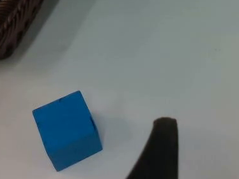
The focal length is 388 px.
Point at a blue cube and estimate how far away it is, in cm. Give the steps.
Pixel: (67, 137)
Edge pixels: (54, 100), (80, 160)
Apparent span = √((80 − 54)² + (160 − 100)²) = 65 px
Physical span ≈ 6.7 cm
Distance = focal length × physical span ÷ apparent span = 388 × 6.7 ÷ 65 = 40.0 cm
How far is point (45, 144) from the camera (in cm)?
36.1
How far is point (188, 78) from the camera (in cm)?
46.1
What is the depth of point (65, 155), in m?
0.374
